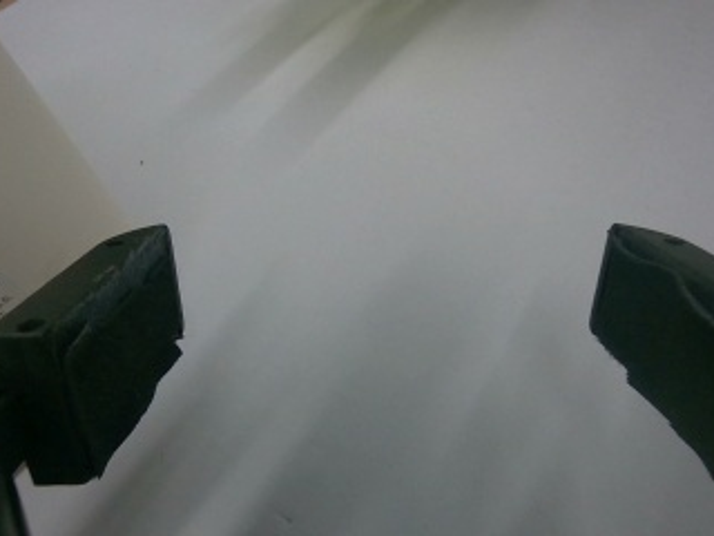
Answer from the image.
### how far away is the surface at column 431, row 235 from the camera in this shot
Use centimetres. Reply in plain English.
In this image, the depth of the surface at column 431, row 235 is roughly 15.6 cm.

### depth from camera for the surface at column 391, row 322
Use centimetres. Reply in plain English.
Looking through the camera, the surface at column 391, row 322 is about 13.8 cm away.

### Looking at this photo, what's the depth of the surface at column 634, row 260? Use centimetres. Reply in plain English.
The surface at column 634, row 260 has a depth from the camera of 8.3 cm.

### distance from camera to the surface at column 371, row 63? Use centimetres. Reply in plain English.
The z-distance from the camera to the surface at column 371, row 63 is 22.7 cm.

